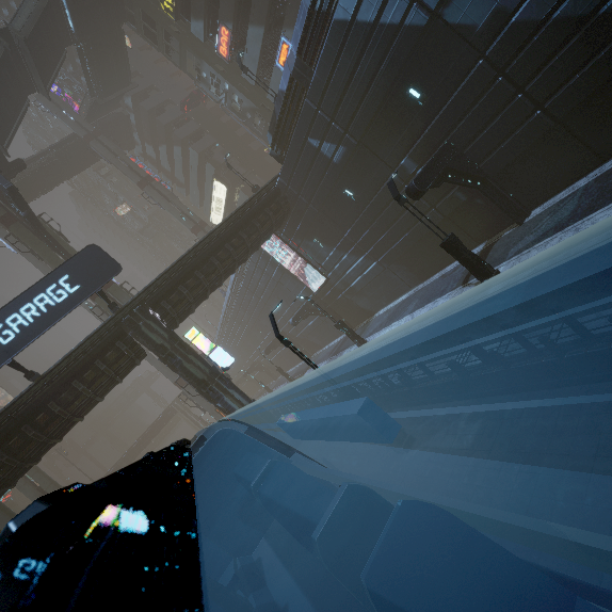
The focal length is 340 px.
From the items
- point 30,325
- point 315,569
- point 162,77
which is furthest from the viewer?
point 162,77

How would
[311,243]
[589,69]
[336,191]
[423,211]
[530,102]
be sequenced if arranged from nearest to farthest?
[589,69] < [530,102] < [423,211] < [336,191] < [311,243]

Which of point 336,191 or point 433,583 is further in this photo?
point 336,191

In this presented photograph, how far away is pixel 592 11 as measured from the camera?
10.7m

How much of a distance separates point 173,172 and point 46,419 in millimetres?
48852

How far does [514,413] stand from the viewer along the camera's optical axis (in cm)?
757

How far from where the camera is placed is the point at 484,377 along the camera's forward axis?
8279mm

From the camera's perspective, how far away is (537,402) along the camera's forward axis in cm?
725

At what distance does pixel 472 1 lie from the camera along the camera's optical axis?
39.9ft

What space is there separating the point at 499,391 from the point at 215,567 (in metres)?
7.21

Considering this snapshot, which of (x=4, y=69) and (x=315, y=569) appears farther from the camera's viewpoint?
(x=4, y=69)

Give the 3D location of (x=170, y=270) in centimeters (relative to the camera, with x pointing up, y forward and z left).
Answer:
(202, 1933, 779)

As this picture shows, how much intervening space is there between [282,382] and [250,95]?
3491 cm

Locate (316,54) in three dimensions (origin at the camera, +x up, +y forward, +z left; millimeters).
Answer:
(12025, 16833, -448)

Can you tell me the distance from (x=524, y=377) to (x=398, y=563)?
7.70 meters

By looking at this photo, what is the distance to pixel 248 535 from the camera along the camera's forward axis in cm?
558

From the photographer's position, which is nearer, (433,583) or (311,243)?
(433,583)

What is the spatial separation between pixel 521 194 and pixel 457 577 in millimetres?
17825

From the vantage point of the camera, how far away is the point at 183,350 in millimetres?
18897

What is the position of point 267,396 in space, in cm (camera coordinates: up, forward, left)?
(-1382, 5154, 604)

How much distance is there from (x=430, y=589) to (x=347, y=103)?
19.3m

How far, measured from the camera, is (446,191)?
17.2 metres

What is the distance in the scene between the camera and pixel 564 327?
8.28 m
